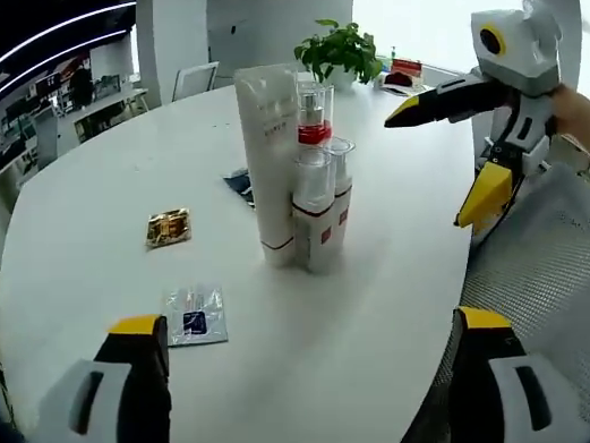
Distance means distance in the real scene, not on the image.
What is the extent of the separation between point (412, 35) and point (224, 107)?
2015 millimetres

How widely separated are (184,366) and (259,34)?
320.5 centimetres

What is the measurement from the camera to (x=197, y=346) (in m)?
0.177

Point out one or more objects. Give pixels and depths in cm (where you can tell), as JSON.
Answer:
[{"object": "potted plant", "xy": [338, 50], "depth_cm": 75.2}, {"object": "gold foil packet", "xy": [168, 227], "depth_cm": 28.8}, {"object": "white table", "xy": [99, 193]}, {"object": "small clear sachet", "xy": [195, 315]}]

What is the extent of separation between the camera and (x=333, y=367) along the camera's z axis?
166 mm

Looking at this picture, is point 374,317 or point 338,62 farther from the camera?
point 338,62

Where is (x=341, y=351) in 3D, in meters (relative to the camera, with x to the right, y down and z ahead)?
(0.037, 0.109, 0.176)

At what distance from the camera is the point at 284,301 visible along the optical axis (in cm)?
21.5

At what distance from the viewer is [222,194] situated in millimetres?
344

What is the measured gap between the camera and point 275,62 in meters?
2.414

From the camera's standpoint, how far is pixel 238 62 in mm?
2647

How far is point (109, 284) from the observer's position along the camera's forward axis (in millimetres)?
215

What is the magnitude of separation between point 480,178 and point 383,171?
277 millimetres

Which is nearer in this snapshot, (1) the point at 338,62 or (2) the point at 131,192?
(2) the point at 131,192

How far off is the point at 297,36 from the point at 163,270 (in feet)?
9.175

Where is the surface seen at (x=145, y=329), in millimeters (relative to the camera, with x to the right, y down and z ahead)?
(-64, 46, 80)

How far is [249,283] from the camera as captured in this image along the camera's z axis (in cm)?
22.8
